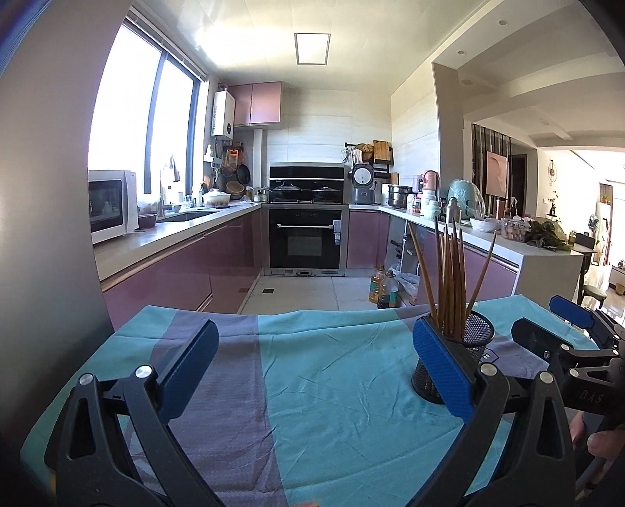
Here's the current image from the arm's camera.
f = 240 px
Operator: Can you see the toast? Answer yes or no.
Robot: No
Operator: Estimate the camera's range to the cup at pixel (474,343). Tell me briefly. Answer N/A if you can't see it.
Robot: 0.22 m or so.
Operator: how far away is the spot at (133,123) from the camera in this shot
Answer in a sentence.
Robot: It's roughly 1.11 m from the lens.
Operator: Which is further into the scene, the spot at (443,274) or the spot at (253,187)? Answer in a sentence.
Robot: It's the spot at (253,187).
